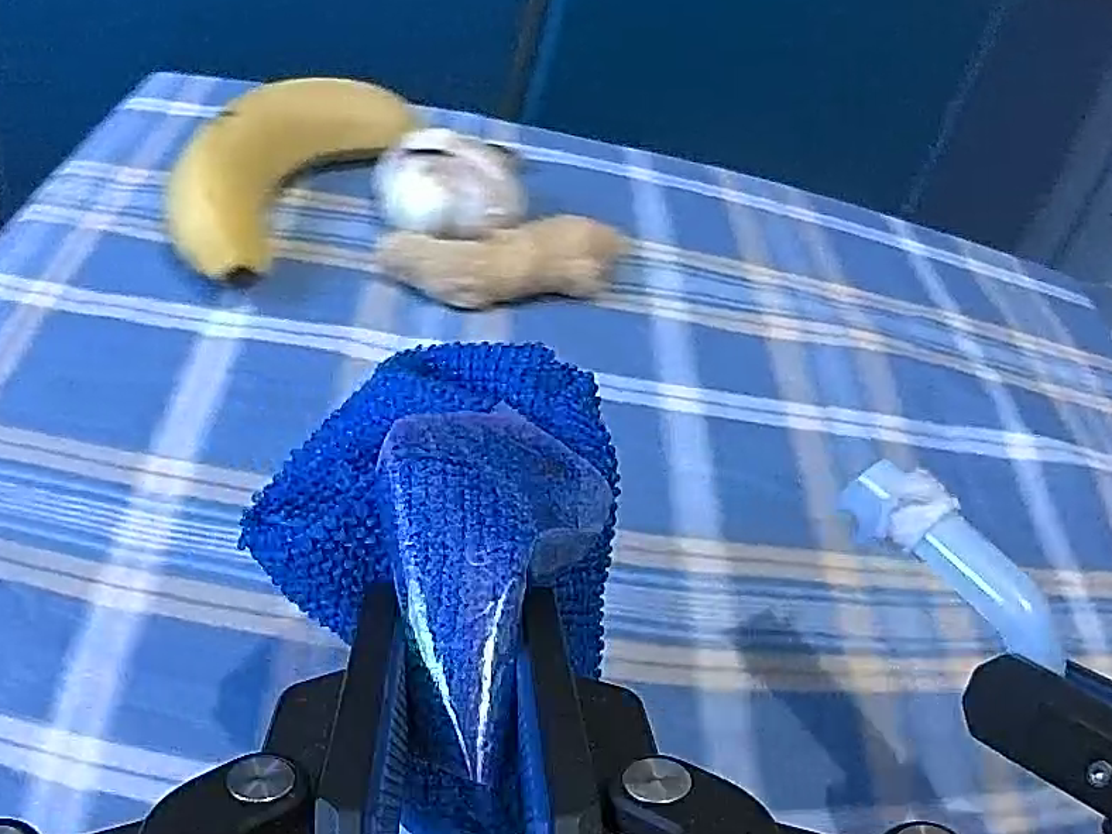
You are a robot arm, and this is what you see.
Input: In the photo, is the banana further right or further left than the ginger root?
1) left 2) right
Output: 1)
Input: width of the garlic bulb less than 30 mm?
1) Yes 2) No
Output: 2)
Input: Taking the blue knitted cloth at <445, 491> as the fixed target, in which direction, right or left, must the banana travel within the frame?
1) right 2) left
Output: 1)
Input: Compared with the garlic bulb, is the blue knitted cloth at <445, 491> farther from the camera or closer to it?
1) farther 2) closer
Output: 2)
